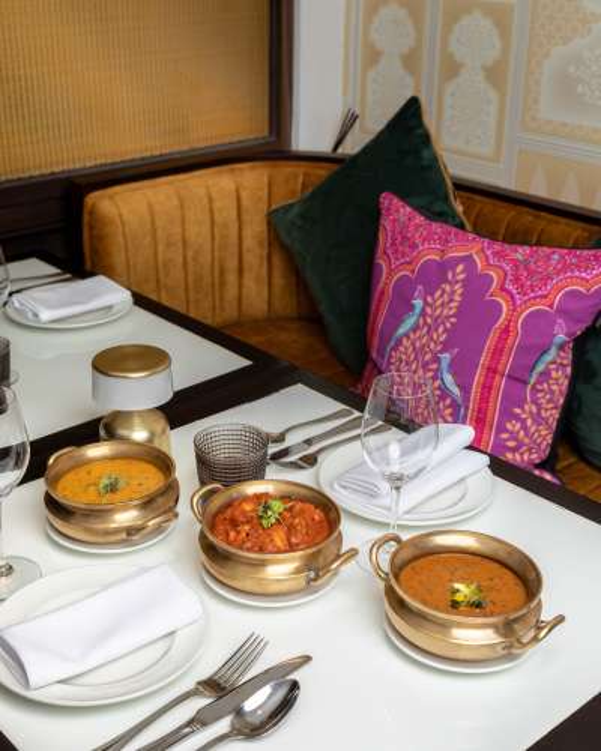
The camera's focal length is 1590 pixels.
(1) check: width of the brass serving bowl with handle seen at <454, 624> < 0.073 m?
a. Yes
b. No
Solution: b.
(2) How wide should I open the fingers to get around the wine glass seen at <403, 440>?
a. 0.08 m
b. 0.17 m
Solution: a.
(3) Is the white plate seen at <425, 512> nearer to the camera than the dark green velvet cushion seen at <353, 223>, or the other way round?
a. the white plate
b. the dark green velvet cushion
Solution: a.
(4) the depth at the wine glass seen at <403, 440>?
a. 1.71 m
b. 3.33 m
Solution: a.
